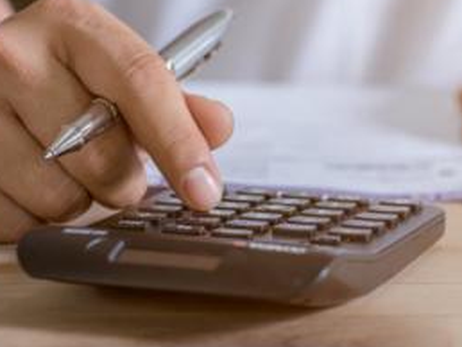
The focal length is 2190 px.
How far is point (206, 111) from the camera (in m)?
0.771
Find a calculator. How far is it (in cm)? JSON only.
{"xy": [240, 245], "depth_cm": 69.9}
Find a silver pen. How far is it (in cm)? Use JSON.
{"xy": [176, 63], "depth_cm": 84.1}
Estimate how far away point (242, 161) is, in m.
0.938
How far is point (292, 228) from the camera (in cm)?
72.6
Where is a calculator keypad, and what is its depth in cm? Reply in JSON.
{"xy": [271, 217], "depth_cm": 74.6}
